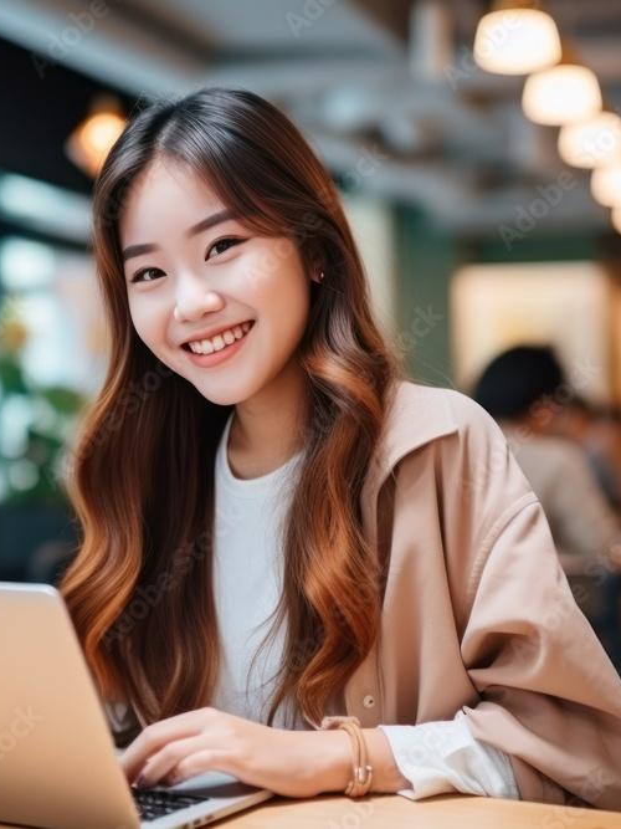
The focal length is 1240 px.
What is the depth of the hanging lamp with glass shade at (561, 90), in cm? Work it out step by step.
Endpoints: (521, 98), (601, 99)
True size ≈ 30.2 cm
Size in the image = √((601 − 521)² + (99 − 98)²) = 80 px
Distance from the camera = focal length × true size / size in the image = 1240 × 30.2 / 80 = 468.1 cm
